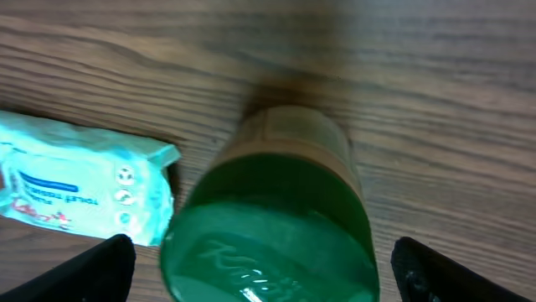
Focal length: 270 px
### To center the gripper on the wipes pack, go left or right?
Hmm, left.

### Is the gripper going to be short of the wipes pack even after moving 100 mm in the direction it points?
No

